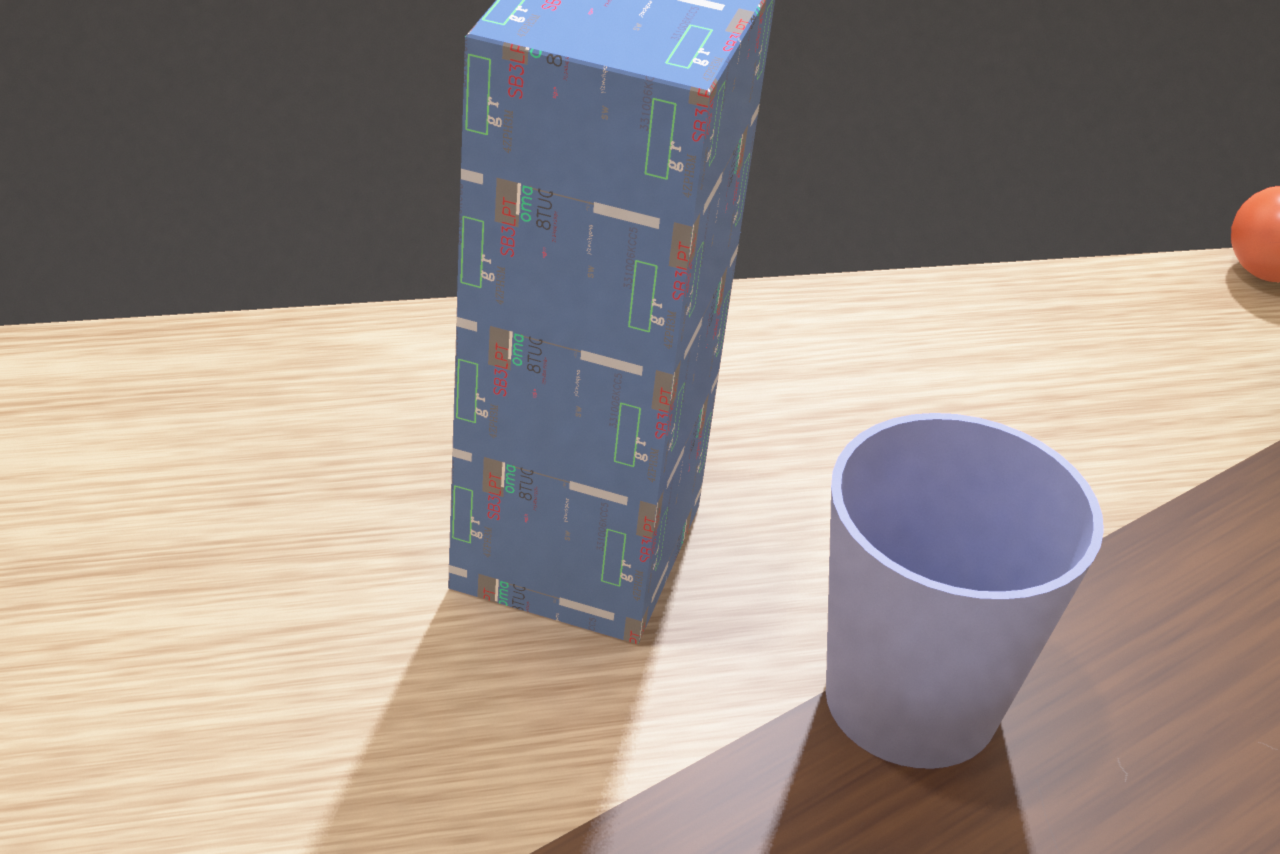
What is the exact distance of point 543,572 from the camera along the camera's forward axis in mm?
616

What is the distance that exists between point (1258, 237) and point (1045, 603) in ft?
1.114

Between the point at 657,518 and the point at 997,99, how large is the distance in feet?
7.237

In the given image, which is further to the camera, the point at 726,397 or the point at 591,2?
the point at 726,397

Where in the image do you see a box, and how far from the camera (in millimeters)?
(594,292), 538 millimeters

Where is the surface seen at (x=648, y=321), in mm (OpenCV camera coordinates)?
(2, -31, 538)

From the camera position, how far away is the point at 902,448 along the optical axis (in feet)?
1.929

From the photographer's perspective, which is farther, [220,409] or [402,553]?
[220,409]

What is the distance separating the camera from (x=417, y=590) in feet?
2.081

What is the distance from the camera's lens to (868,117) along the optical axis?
260.2 centimetres

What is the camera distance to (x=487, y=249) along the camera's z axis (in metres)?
0.540

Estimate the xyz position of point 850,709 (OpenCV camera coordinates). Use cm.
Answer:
(6.8, 9.1, 59.0)

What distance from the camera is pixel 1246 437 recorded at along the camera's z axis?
29.17 inches

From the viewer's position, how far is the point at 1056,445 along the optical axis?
0.726 m

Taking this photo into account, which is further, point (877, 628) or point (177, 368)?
point (177, 368)

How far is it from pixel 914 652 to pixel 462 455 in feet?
0.518

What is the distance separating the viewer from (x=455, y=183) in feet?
7.800

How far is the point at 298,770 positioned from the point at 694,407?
0.562 ft
